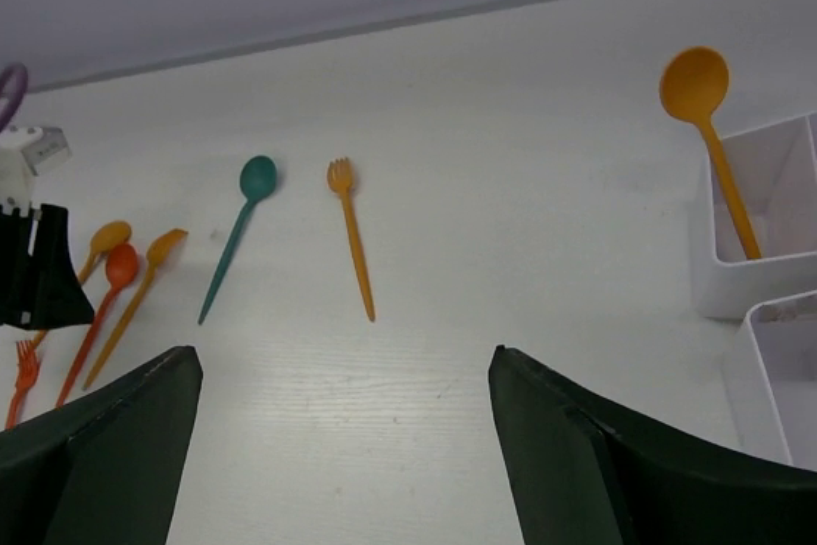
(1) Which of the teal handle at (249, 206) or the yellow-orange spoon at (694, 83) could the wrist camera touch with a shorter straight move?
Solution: the yellow-orange spoon
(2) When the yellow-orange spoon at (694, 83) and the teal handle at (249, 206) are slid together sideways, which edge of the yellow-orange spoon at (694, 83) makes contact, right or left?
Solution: left
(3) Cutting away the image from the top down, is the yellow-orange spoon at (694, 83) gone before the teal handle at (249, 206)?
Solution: yes
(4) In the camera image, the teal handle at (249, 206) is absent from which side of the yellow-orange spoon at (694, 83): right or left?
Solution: right
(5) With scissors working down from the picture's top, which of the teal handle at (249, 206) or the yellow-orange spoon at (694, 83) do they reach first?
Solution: the yellow-orange spoon
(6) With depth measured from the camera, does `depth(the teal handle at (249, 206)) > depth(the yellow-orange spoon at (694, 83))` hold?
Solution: yes
